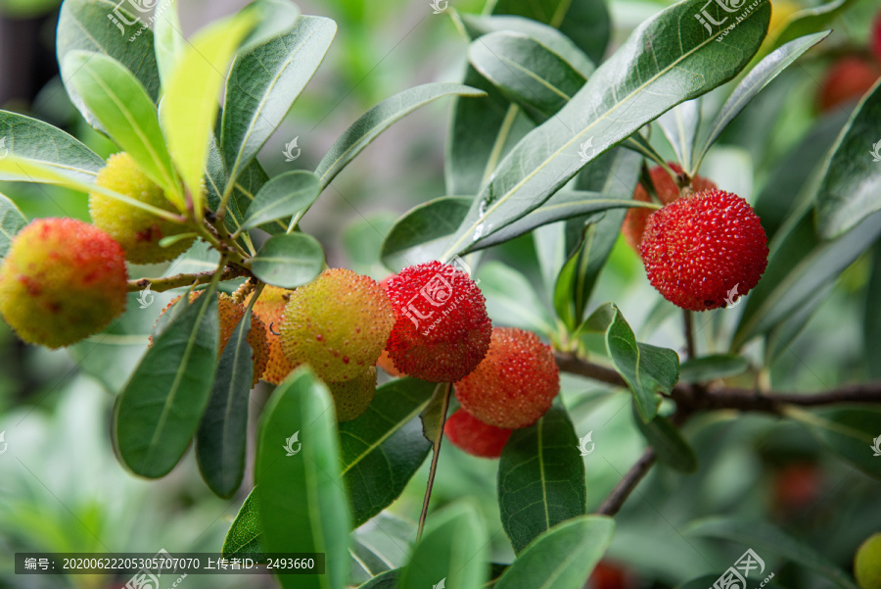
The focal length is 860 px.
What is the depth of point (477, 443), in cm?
22.3
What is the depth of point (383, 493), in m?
0.201
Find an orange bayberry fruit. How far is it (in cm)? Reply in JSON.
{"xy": [705, 250], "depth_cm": 18.1}
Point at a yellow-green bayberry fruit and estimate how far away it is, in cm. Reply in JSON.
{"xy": [337, 324], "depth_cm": 17.1}
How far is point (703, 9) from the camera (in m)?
0.183
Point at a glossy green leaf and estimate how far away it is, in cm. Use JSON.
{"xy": [168, 390], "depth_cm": 16.4}
